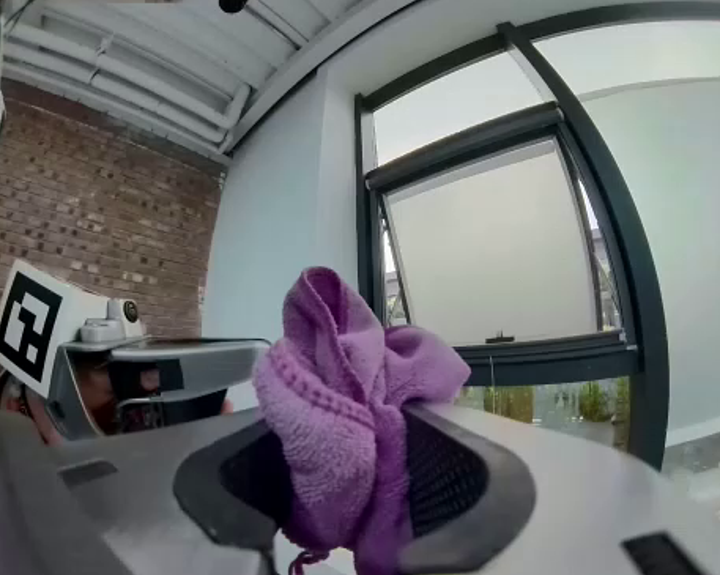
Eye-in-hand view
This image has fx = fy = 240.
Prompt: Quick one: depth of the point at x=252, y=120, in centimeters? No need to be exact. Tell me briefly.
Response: The point at x=252, y=120 is at a depth of 146 centimeters.

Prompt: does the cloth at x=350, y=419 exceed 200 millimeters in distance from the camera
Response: no

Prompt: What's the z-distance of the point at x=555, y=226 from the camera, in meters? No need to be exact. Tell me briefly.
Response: Relative to the camera, the point at x=555, y=226 sits at a depth of 0.71 meters.

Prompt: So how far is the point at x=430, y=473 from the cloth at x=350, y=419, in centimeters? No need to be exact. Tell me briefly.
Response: The estimated distance from the cloth at x=350, y=419 to the point at x=430, y=473 is 4 centimeters.

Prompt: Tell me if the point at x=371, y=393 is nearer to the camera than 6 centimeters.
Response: no

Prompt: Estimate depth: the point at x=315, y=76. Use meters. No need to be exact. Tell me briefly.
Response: Looking through the camera, the point at x=315, y=76 is about 1.12 meters away.

